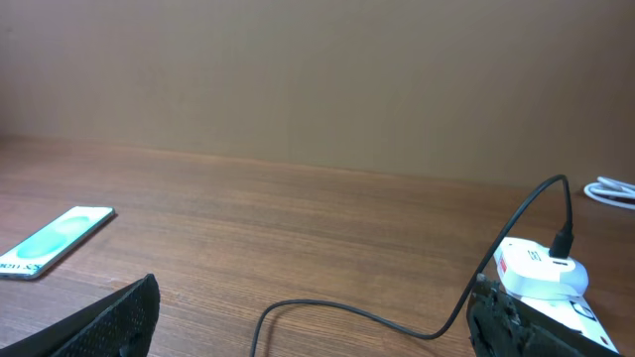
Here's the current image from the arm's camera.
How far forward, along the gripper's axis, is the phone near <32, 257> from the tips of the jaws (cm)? 23.0 cm
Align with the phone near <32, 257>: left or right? left
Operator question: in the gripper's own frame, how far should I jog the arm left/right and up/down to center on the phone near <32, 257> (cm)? 33.6 cm to the left / 17.2 cm down
